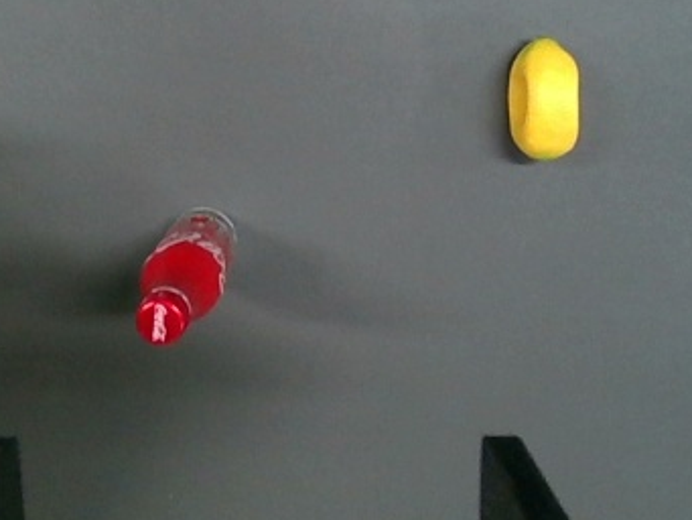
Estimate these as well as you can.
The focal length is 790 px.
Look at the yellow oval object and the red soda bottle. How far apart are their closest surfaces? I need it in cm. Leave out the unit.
21.1
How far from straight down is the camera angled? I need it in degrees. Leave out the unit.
15
